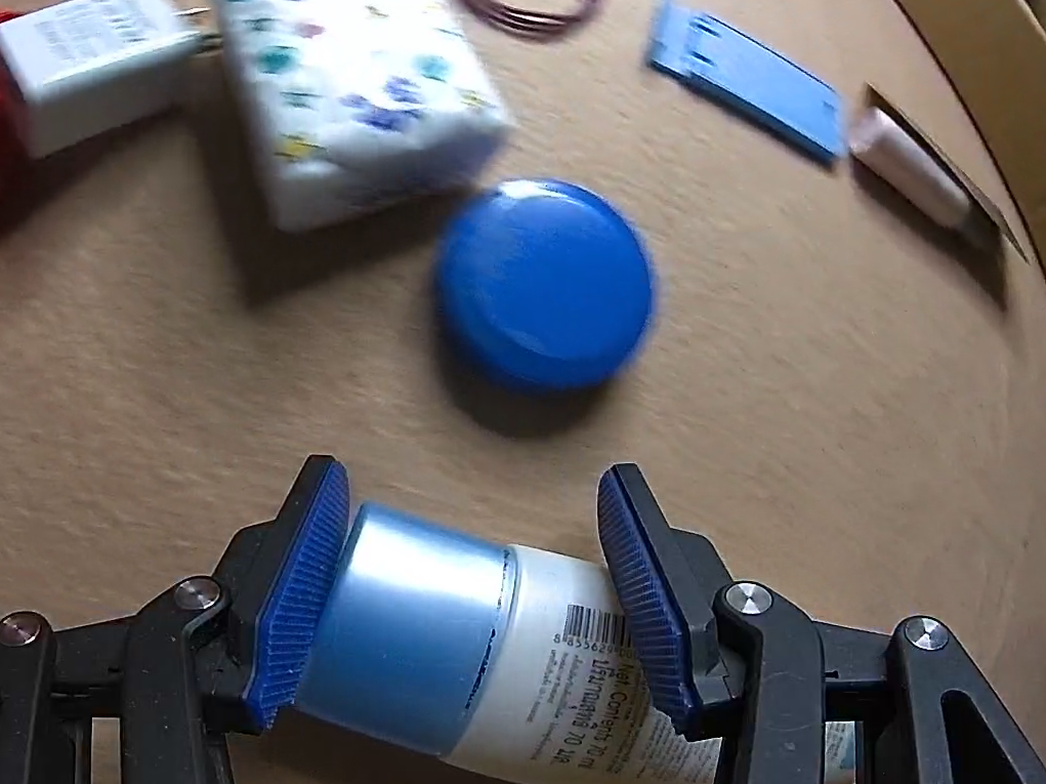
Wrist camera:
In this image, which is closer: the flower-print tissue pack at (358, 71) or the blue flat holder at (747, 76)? The flower-print tissue pack
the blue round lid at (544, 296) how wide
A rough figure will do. 50 millimeters
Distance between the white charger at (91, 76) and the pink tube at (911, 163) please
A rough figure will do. 243 millimeters
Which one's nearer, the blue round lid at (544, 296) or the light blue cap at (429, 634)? The light blue cap
